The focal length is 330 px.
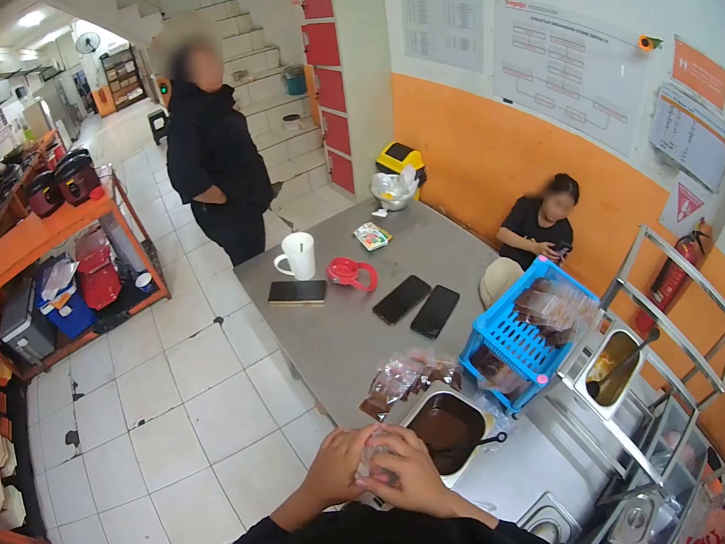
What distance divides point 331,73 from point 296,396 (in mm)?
1908

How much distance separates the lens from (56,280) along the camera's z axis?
1.316 meters

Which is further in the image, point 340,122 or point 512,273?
point 340,122

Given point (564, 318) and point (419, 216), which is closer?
point (564, 318)

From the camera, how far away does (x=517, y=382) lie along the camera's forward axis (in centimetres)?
66.4

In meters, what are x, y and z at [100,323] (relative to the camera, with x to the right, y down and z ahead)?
(-1.671, 0.357, 1.598)

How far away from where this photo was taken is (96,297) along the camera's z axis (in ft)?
4.942

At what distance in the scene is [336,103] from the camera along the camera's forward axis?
200.8cm

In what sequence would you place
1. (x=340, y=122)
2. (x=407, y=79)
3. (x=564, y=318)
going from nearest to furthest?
(x=564, y=318)
(x=407, y=79)
(x=340, y=122)

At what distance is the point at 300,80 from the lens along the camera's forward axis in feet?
8.674

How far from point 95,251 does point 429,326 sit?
6.646 ft

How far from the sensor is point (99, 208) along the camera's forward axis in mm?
1292

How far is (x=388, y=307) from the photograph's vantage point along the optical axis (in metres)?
0.878

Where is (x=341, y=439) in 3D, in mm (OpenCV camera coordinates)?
(-22, 238, 422)

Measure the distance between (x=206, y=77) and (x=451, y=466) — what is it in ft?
4.514

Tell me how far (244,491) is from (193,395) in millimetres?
577

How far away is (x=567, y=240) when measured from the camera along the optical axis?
155.4cm

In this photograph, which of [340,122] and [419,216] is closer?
[419,216]

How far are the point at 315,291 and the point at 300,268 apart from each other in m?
0.096

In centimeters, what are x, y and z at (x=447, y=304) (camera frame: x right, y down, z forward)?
(23.6, 9.1, 88.6)

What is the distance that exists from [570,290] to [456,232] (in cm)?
49.9

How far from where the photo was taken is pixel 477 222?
2.068 meters

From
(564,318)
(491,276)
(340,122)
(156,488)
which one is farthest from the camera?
(340,122)
